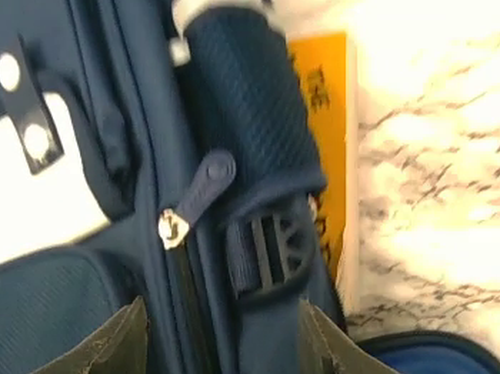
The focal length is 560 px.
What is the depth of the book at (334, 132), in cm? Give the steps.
Real size ≈ 12.2 cm
Opposite edges: (319, 35), (358, 287)
Size in the image = √((358 - 319)² + (287 - 35)²) = 255 px
Depth = focal length × real size / size in the image = 560 × 12.2 / 255 = 26.8 cm
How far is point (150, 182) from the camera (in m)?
0.203
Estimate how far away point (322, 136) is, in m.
0.258
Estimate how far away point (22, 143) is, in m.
0.225
